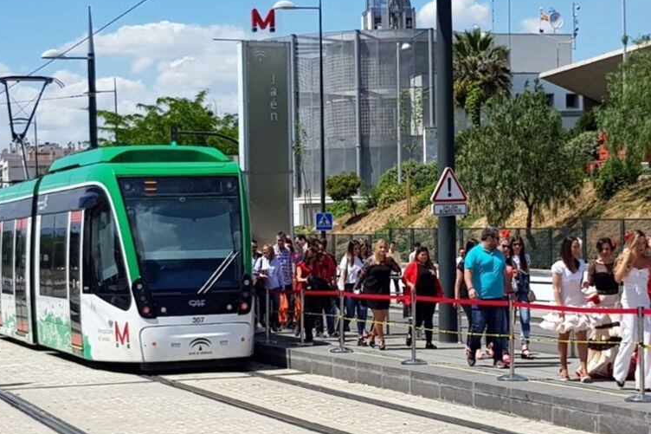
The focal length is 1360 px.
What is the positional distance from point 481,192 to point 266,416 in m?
44.1

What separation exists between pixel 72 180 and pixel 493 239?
8100mm

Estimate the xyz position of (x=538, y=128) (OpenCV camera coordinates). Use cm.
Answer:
(897, -371, 5702)

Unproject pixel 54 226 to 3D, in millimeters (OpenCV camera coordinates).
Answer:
(-4450, 156, 22439)

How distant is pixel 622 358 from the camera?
1349cm

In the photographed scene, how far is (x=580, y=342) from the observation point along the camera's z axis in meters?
14.2

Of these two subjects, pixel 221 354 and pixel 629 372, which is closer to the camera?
pixel 629 372

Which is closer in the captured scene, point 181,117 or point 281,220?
point 281,220

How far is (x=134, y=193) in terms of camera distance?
19.8 m

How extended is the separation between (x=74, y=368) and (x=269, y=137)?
31.8 feet

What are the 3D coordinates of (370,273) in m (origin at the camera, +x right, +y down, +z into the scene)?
(0.68, 0.84, 20.43)

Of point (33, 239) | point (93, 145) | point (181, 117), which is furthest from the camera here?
point (181, 117)

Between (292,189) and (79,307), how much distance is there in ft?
30.7

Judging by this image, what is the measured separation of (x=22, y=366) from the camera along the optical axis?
2204 centimetres

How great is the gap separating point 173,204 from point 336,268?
507 cm

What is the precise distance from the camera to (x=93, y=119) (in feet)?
114

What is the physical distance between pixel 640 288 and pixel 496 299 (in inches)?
129

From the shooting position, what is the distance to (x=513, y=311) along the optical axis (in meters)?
14.8

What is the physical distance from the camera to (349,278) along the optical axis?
24153mm

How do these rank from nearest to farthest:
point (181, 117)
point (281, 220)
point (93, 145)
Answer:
1. point (281, 220)
2. point (93, 145)
3. point (181, 117)

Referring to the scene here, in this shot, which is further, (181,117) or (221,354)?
(181,117)

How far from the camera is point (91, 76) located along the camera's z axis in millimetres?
35276

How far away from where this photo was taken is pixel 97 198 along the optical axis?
2007 centimetres
